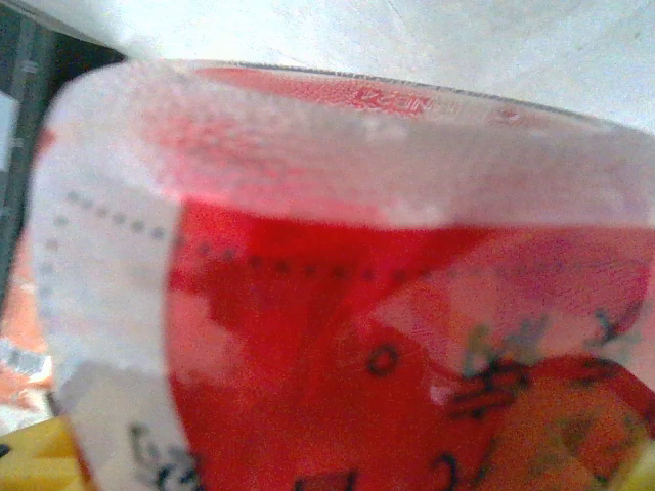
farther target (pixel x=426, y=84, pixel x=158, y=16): pixel x=158, y=16
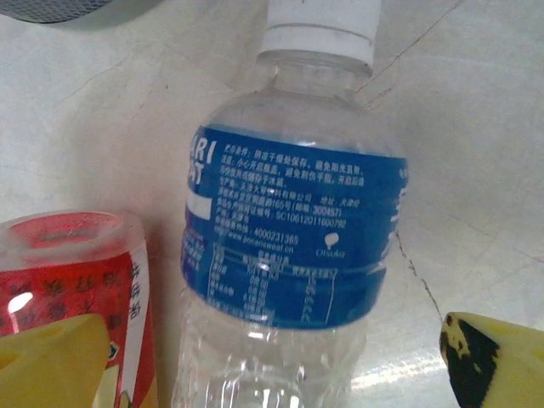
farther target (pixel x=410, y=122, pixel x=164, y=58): pixel x=164, y=58
